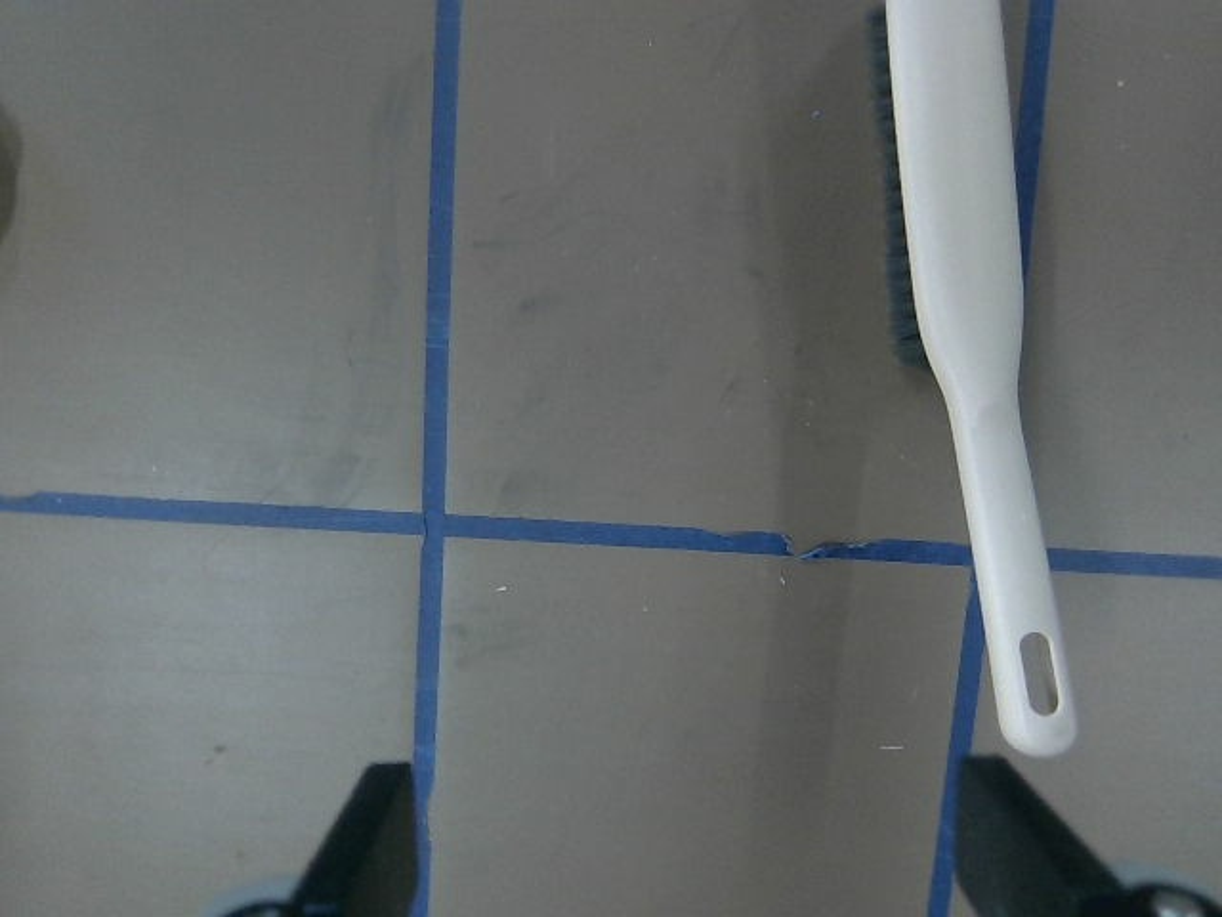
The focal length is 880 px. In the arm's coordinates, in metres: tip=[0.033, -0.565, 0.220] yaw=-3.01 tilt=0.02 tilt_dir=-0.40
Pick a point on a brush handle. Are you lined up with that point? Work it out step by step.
Brush handle: at (1028, 669)
Going straight down, the gripper lands at: (654, 551)
Gap right in the picture ≈ 0.126 m
Gap up in the picture ≈ -0.027 m
Picture right, in the arm's axes = (cos(yaw), sin(yaw)) = (cos(-3.01), sin(-3.01)) = (-0.991, -0.131)
Picture up, in the arm's axes = (-sin(yaw), cos(yaw)) = (0.131, -0.991)
Move = gap right × picture right + gap up × picture up = 0.126 × (-0.991, -0.131) + (-0.027) × (0.131, -0.991) = (-0.128, 0.010) m
New position = tip + move = (0.033, -0.565) + (-0.128, 0.010) = (-0.095, -0.555) m
Length of the move = √((-0.128)² + 0.010²) = 0.128 m
Lined up (within 0.02 m)? 0.128 ≥ 0.02, so no
